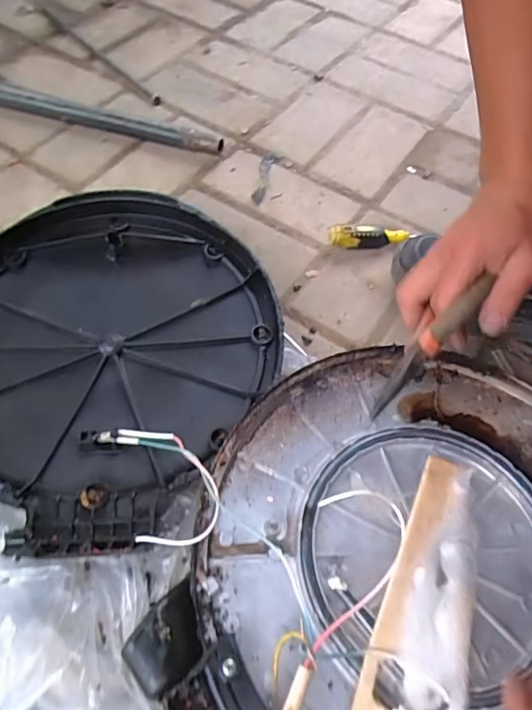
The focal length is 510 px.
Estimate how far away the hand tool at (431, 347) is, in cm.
37.4
